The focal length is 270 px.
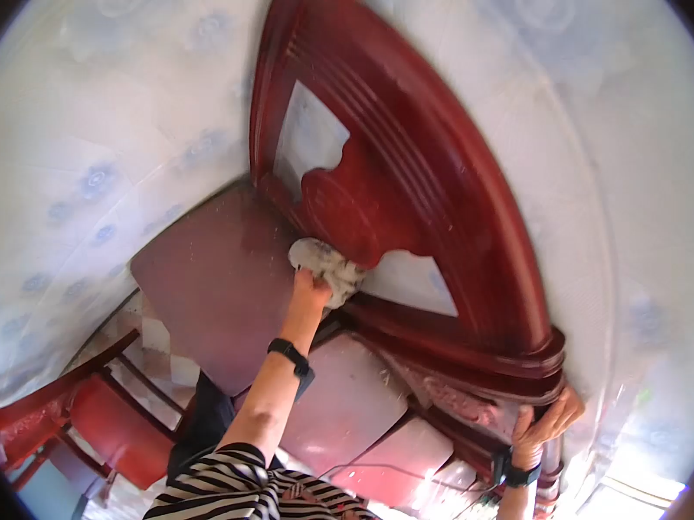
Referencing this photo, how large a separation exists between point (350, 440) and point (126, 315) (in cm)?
103.5

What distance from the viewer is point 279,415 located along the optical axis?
302mm

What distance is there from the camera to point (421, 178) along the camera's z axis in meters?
0.20

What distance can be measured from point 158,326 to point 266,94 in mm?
1030

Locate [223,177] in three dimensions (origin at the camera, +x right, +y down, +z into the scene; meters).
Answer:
(-0.282, -0.188, 0.541)

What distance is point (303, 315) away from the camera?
1.327 ft

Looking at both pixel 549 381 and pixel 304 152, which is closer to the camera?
pixel 549 381

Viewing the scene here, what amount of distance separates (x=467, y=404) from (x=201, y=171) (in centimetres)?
69.1

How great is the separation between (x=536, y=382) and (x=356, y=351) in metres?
0.53

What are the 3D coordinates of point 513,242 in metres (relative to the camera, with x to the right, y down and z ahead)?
(0.133, -0.013, 0.183)

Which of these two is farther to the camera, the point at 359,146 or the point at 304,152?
the point at 304,152

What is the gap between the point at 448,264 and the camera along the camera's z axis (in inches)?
9.28

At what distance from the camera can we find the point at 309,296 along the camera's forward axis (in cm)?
42.1

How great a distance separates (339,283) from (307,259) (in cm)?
7.4

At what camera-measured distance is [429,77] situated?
0.502 feet

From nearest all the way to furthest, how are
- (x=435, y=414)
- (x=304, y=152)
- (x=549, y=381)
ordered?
(x=549, y=381) → (x=304, y=152) → (x=435, y=414)

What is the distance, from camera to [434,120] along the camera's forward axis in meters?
0.16

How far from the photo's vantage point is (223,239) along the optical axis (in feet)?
1.89

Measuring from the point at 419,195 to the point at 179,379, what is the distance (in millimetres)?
1484

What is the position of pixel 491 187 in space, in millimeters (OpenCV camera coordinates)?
(107, -53, 171)

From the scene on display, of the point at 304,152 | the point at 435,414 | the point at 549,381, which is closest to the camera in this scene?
the point at 549,381

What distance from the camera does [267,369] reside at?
34.0cm
